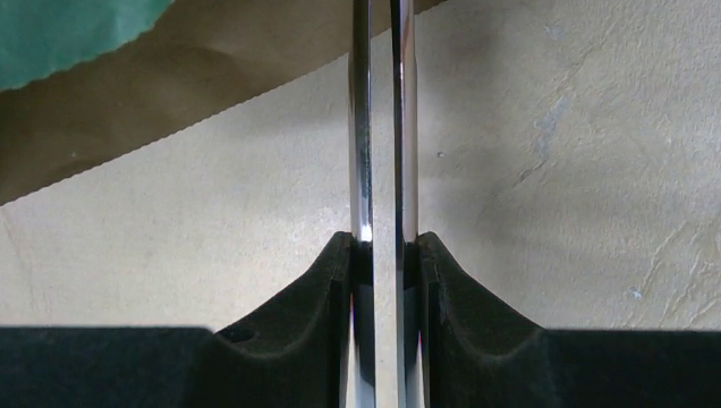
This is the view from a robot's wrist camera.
The surface at (300, 188) vs the surface at (483, 300), which is nearer the lens? Answer: surface at (483, 300)
For this photo, is the surface at (2, 305) or the surface at (192, 143) closer to the camera? Answer: surface at (192, 143)
What's the distance from my viewpoint to the surface at (663, 227) (millimetres)? Leave out the unit. Answer: 147
Work out how far the surface at (338, 60) is from the camera's viewpoint. Use millimetres. Leave out the unit. Answer: 169
I need the actual distance from the surface at (39, 210) to the surface at (483, 300), not the on-screen one. Use millimetres. Leave out the unit. Answer: 258
